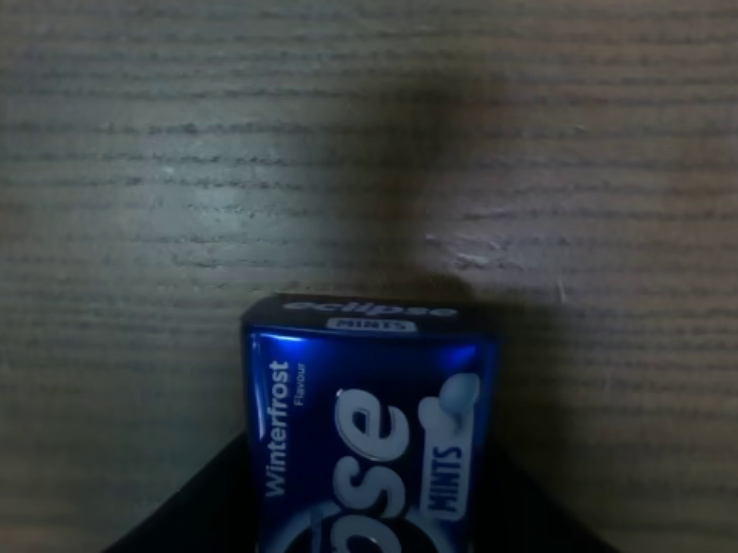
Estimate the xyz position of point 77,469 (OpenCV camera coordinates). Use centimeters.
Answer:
(-5.8, 3.8, 9.9)

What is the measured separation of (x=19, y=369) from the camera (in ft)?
0.32

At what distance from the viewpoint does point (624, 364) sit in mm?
95

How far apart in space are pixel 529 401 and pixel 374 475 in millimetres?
41

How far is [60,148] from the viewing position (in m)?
0.09

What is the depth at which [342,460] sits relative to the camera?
0.221 feet

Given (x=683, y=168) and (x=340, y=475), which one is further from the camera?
(x=683, y=168)

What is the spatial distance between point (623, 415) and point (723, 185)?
0.151 feet

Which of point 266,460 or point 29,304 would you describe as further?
point 29,304

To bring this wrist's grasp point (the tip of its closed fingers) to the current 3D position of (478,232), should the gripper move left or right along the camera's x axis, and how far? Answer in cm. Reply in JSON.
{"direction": "right", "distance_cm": 1.9}

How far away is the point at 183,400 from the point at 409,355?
5.3 centimetres

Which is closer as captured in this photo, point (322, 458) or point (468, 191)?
point (322, 458)

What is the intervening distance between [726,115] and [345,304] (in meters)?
0.07

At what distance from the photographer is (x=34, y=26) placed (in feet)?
0.29

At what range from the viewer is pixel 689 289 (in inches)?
3.64

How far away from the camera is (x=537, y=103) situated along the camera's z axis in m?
0.09

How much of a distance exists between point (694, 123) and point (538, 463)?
68mm

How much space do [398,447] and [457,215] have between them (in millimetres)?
43

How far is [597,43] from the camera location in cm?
8.6

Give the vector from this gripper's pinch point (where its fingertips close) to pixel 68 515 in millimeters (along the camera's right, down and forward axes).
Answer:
(-62, 17, 1)

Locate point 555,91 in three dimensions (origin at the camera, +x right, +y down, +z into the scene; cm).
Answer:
(3.2, -3.2, 8.7)

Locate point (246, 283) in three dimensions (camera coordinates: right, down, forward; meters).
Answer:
(-0.023, 0.001, 0.093)

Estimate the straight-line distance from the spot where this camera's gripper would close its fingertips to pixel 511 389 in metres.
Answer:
0.03

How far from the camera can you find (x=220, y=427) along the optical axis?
9.7 cm
